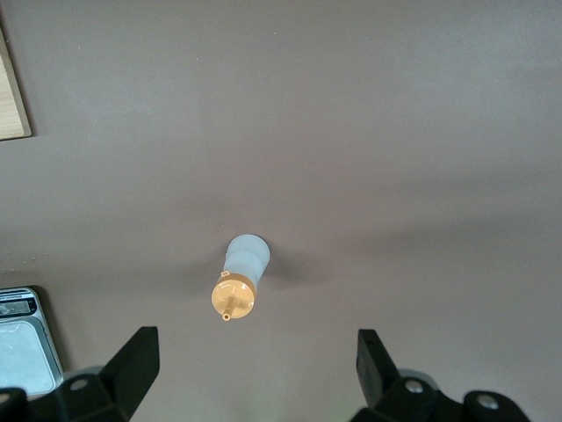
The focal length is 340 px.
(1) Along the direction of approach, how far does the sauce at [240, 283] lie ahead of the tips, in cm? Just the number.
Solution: 24.5
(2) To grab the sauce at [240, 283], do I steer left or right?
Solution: left
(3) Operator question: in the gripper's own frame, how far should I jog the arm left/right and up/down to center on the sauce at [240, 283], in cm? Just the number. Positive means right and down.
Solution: -3.9, 5.5
